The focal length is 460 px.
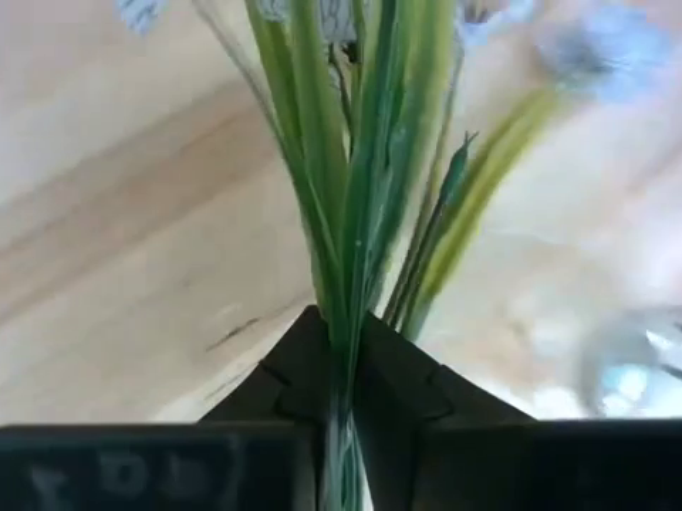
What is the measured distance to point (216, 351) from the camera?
0.436 ft

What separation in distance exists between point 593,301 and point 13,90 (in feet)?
0.708

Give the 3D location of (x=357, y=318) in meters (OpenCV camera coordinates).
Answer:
(0.003, 0.013, 0.097)

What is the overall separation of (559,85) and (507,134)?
3.1 cm

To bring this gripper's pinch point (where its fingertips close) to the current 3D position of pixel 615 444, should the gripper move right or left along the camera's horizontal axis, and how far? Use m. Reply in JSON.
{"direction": "right", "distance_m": 0.019}

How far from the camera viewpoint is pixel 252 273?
135mm

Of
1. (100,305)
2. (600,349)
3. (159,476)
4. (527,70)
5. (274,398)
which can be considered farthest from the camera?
(600,349)

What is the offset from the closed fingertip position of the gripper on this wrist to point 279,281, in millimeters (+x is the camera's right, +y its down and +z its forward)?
(-20, -10, 30)

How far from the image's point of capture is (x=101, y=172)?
0.115 meters

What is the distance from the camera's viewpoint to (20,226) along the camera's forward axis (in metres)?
0.108

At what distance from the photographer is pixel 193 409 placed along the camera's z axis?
131 millimetres

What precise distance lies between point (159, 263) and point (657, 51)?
21.7cm

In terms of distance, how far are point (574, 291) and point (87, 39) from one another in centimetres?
19.2

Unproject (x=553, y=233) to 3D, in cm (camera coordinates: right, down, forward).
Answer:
(8.2, -0.9, 18.8)

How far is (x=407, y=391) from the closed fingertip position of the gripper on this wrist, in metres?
0.043

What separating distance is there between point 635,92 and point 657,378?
12.8cm

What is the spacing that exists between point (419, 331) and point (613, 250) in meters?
0.100

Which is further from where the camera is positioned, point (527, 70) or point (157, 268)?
point (527, 70)

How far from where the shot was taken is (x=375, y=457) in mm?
81

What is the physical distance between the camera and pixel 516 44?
17.1cm

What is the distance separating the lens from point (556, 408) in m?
0.197

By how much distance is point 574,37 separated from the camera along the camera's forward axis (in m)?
0.183

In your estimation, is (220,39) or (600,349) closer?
(220,39)

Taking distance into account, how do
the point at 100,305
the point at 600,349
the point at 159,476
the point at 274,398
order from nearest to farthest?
1. the point at 159,476
2. the point at 274,398
3. the point at 100,305
4. the point at 600,349

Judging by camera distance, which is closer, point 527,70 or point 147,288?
point 147,288

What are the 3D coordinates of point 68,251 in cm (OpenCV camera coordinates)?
(-7.0, -0.1, 11.3)

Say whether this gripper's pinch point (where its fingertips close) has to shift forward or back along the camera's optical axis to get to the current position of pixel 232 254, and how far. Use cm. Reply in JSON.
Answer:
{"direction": "forward", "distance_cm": 2.2}
